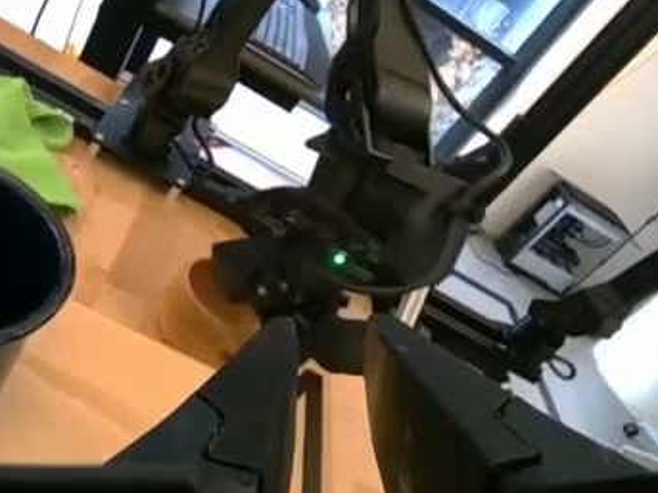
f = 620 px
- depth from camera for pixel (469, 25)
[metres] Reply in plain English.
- From the lens, pixel (469, 25) is about 3.9 m away.
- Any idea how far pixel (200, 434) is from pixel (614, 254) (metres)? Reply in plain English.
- Pixel (614, 254) lies at a distance from pixel (200, 434) of about 4.1 m.
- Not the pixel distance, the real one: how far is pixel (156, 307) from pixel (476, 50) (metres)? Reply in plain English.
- Measured point to point, pixel (156, 307) and pixel (476, 50) are 3.7 m apart.
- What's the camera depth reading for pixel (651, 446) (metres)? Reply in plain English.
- From the lens, pixel (651, 446) is about 3.3 m away.
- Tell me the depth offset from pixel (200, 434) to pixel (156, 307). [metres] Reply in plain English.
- The difference in camera distance, pixel (156, 307) minus pixel (200, 434), is 0.5 m.
